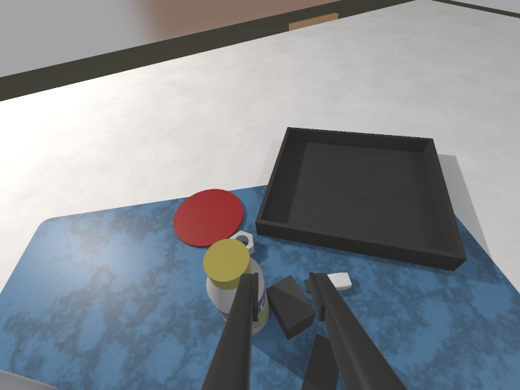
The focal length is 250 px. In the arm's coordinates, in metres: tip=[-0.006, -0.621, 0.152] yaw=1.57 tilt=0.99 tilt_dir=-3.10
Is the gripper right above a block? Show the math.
Block: pixel (290, 307)
Where the gripper would land, going straight down: (285, 341)
Gap right in the picture ≈ 0.005 m
Gap up in the picture ≈ 0.018 m
Picture right, in the arm's axes = (cos(yaw), sin(yaw)) = (cos(1.57), sin(1.57)) = (0.001, 1.000)
Picture up, in the arm's axes = (-sin(yaw), cos(yaw)) = (-1.000, 0.001)
Move = gap right × picture right + gap up × picture up = 0.005 × (0.001, 1.000) + 0.018 × (-1.000, 0.001) = (-0.018, 0.005) m
Goal = tip + move = (-0.006, -0.621) + (-0.018, 0.005) = (-0.024, -0.616) m
Length of the move = √((-0.018)² + 0.005²) = 0.019 m
Lined up (within 0.02 m)? 0.019 < 0.02, so yes
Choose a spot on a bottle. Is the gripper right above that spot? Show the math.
Bottle: pixel (227, 276)
Where the gripper would land, going straight down: (285, 341)
Gap right in the picture ≈ -0.034 m
Gap up in the picture ≈ 0.015 m
Picture right, in the arm's axes = (cos(yaw), sin(yaw)) = (cos(1.57), sin(1.57)) = (0.001, 1.000)
Picture up, in the arm's axes = (-sin(yaw), cos(yaw)) = (-1.000, 0.001)
Move = gap right × picture right + gap up × picture up = -0.034 × (0.001, 1.000) + 0.015 × (-1.000, 0.001) = (-0.015, -0.034) m
Goal = tip + move = (-0.006, -0.621) + (-0.015, -0.034) = (-0.021, -0.655) m
Length of the move = √((-0.015)² + (-0.034)²) = 0.037 m
Lined up (within 0.02 m)? 0.037 ≥ 0.02, so no
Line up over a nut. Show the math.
Nut: pixel (246, 239)
Where the gripper would land, going straight down: (285, 341)
Gap right in the picture ≈ -0.038 m
Gap up in the picture ≈ 0.103 m
Picture right, in the arm's axes = (cos(yaw), sin(yaw)) = (cos(1.57), sin(1.57)) = (0.001, 1.000)
Picture up, in the arm's axes = (-sin(yaw), cos(yaw)) = (-1.000, 0.001)
Move = gap right × picture right + gap up × picture up = -0.038 × (0.001, 1.000) + 0.103 × (-1.000, 0.001) = (-0.103, -0.038) m
Goal = tip + move = (-0.006, -0.621) + (-0.103, -0.038) = (-0.109, -0.659) m
Length of the move = √((-0.103)² + (-0.038)²) = 0.110 m
Already lined up (within 0.02 m)? 0.110 ≥ 0.02, so no
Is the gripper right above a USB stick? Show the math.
USB stick: pixel (337, 280)
Where the gripper would land, going straight down: (285, 341)
Gap right in the picture ≈ 0.054 m
Gap up in the picture ≈ 0.050 m
Picture right, in the arm's axes = (cos(yaw), sin(yaw)) = (cos(1.57), sin(1.57)) = (0.001, 1.000)
Picture up, in the arm's axes = (-sin(yaw), cos(yaw)) = (-1.000, 0.001)
Move = gap right × picture right + gap up × picture up = 0.054 × (0.001, 1.000) + 0.050 × (-1.000, 0.001) = (-0.050, 0.054) m
Goal = tip + move = (-0.006, -0.621) + (-0.050, 0.054) = (-0.056, -0.567) m
Length of the move = √((-0.050)² + 0.054²) = 0.074 m
Lined up (within 0.02 m)? 0.074 ≥ 0.02, so no
